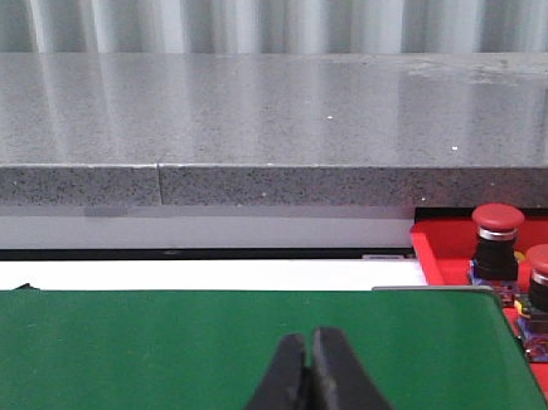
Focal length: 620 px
Prompt: Which sits further from the lens, the spot at pixel (229, 37) or the spot at pixel (11, 396)? Format: JSON
Response: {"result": "spot at pixel (229, 37)"}

Prompt: Which sits further from the lens, the spot at pixel (227, 297) or the spot at pixel (245, 34)? Format: JSON
Response: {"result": "spot at pixel (245, 34)"}

Prompt: Which sits further from the lens, the spot at pixel (150, 198) or the spot at pixel (255, 376)? Format: JSON
Response: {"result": "spot at pixel (150, 198)"}

Prompt: Quick check: how far is the spot at pixel (11, 396) from the spot at pixel (255, 376), in centimeters? Format: JSON
Response: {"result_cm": 12}

Prompt: What's the camera depth reading for the spot at pixel (299, 399), in centimeters? Format: JSON
Response: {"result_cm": 9}

Prompt: Checking: how far is the spot at pixel (299, 399) from the spot at pixel (150, 198), in centimeters? Format: JSON
Response: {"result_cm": 48}

